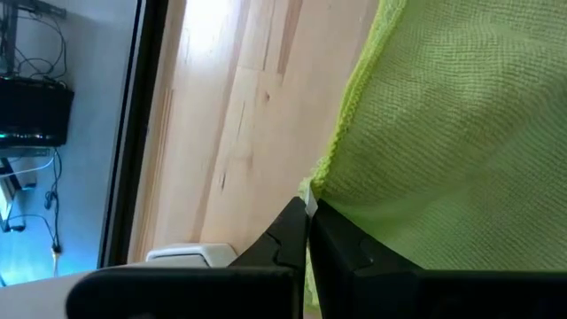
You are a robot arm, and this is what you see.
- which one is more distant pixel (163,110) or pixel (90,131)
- Pixel (90,131)
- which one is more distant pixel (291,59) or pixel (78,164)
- Pixel (78,164)
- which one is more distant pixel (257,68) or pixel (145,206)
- Pixel (145,206)
